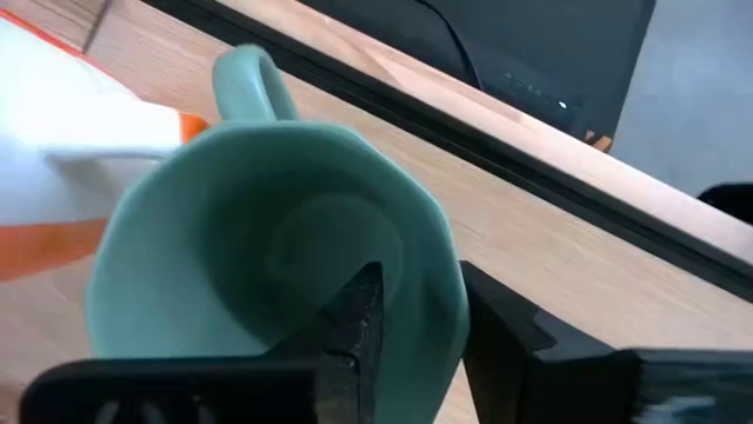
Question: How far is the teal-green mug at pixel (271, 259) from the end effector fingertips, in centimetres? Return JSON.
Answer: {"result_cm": 6.9}

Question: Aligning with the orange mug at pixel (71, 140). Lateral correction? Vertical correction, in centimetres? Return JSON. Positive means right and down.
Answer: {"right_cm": -9.2, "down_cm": -3.9}

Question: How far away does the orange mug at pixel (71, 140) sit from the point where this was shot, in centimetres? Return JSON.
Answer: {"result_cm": 9.8}

